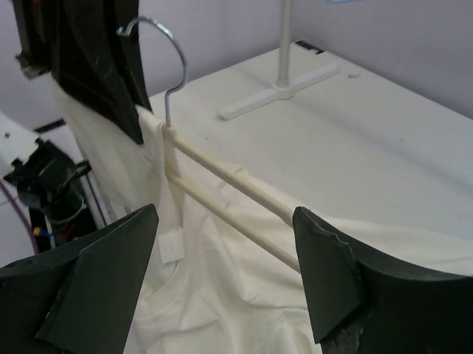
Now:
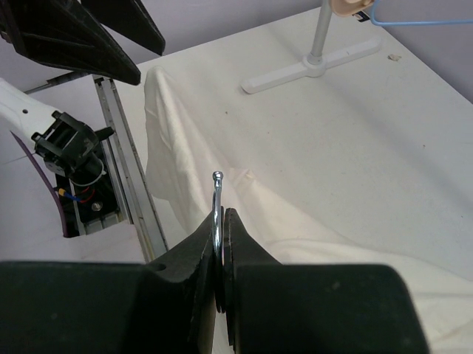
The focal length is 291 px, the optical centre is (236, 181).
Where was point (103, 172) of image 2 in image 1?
[83, 206]
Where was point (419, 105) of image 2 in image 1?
[387, 108]
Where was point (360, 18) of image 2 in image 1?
[316, 51]
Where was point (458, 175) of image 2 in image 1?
[441, 160]
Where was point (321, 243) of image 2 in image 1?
hidden
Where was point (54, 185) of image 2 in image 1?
[30, 225]
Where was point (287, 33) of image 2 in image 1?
[254, 69]
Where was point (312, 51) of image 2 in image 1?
[279, 76]
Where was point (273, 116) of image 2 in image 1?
[252, 135]
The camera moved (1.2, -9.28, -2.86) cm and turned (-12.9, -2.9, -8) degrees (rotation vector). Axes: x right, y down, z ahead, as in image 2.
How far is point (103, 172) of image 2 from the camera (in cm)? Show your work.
Match in image 1: (83, 206)
Lens distortion: small
With the camera's turn undone = (83, 206) rotated by (12.9, 2.9, 8) degrees = (102, 120)
Shift in y = 120 - 172 = -52 px
Pixels from centre = 120 - 181 = -61 px
Depth = (focal length * move down - pixels from centre * move ahead) / shift = (291 * (-9.28) - (-61) * (-2.86)) / (-52) = (-2700.48 - 174.46) / (-52) = -2874.94 / (-52) = 55.3 cm
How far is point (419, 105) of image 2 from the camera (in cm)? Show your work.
Match in image 1: (387, 108)
Lens distortion: small
With the camera's turn undone = (387, 108) rotated by (12.9, 2.9, 8) degrees = (434, 56)
Shift in y = 56 - 105 = -49 px
Pixels from centre = 56 - 181 = -125 px
Depth = (focal length * move down - pixels from centre * move ahead) / shift = (291 * (-9.28) - (-125) * (-2.86)) / (-49) = (-2700.48 - 357.5) / (-49) = -3057.98 / (-49) = 62.4 cm
